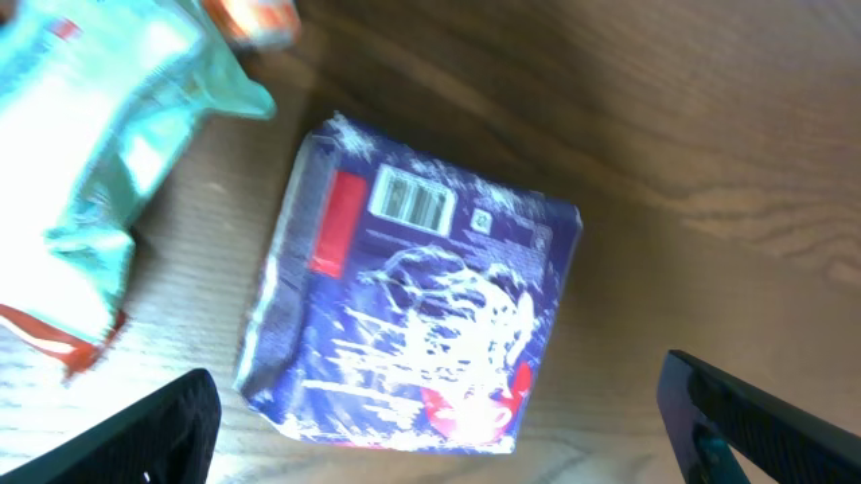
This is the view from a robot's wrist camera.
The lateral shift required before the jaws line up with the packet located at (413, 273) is 0.5 centimetres to the left.
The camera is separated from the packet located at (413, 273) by 16.7 centimetres.
